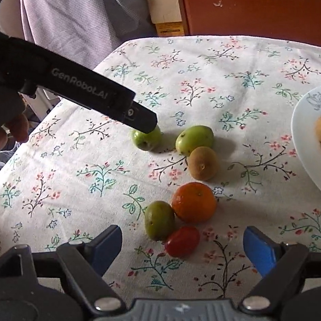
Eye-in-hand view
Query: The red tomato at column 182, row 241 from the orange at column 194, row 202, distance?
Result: ~3.0 cm
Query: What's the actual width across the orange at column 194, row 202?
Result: ~3.3 cm
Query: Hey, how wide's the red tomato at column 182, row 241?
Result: ~2.8 cm
